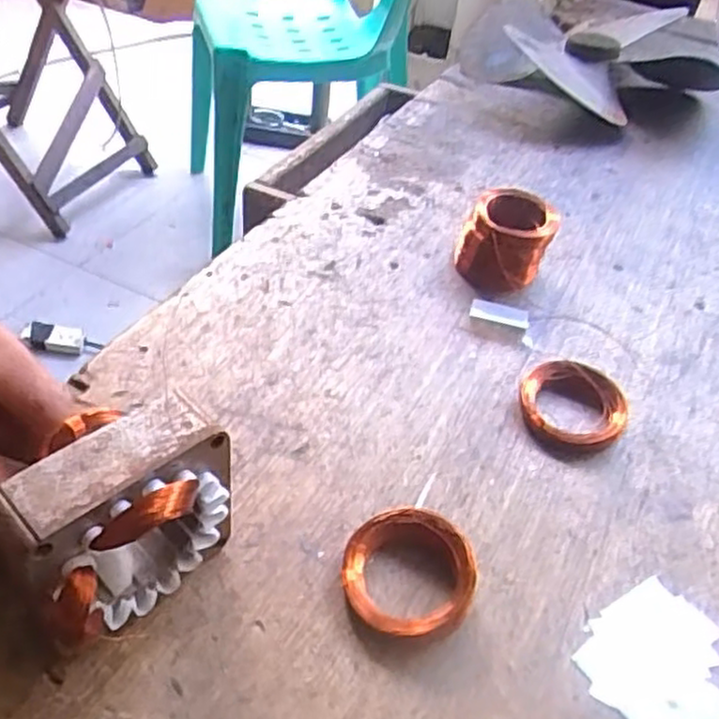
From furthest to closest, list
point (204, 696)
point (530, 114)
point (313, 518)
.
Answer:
point (530, 114), point (313, 518), point (204, 696)

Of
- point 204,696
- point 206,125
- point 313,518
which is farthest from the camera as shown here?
point 206,125

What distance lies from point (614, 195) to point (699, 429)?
0.744 ft

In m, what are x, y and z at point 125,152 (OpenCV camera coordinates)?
(-0.556, -0.491, 1.713)

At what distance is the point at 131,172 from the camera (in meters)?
1.742

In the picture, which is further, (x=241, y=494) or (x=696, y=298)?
(x=696, y=298)

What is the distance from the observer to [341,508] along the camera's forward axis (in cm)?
31.2

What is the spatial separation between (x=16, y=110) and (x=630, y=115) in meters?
1.821

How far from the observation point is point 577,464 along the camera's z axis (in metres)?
0.342

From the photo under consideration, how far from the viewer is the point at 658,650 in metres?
0.277

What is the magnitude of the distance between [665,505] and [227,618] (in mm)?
200

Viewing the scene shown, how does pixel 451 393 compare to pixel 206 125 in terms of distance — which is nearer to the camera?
pixel 451 393

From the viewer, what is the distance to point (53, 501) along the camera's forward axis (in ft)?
0.696

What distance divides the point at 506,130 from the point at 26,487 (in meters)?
0.499

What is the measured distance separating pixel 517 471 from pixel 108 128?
161.2cm

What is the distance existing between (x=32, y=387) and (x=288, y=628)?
0.129 meters

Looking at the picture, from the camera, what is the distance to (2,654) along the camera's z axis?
0.817 ft

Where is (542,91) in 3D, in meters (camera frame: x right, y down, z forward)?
(0.161, -0.237, 0.653)

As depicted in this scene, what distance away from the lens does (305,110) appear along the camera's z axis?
1974 mm

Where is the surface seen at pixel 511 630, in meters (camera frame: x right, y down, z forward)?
(0.058, 0.104, 0.279)

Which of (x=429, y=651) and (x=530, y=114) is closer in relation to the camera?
(x=429, y=651)

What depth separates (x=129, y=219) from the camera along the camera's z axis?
64.72 inches

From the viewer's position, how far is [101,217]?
63.74 inches
